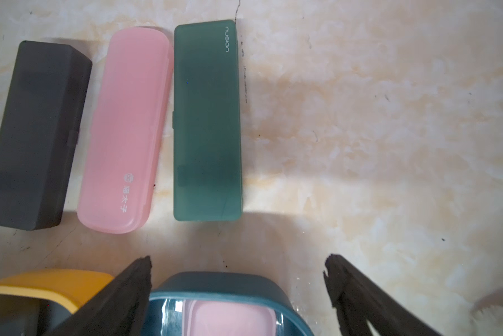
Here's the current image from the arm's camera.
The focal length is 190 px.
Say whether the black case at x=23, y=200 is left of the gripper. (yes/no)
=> yes
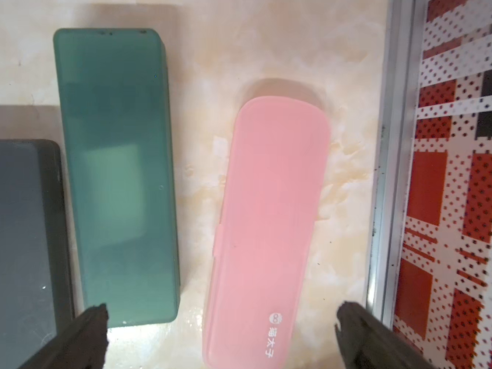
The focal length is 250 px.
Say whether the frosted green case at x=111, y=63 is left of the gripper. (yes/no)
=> yes
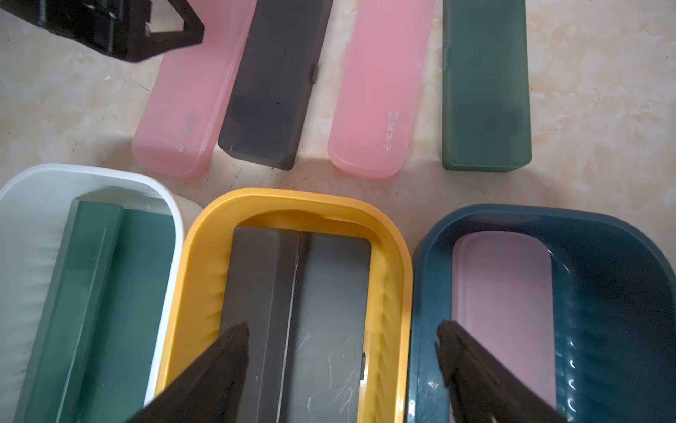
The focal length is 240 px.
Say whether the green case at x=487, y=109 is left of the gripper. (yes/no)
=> no
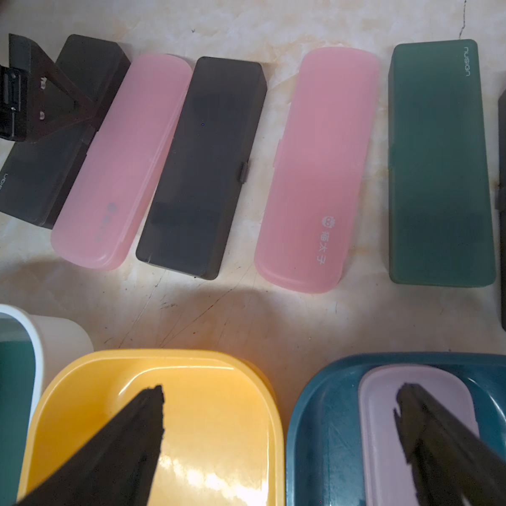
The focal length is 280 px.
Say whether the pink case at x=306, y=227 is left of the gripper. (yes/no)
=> no
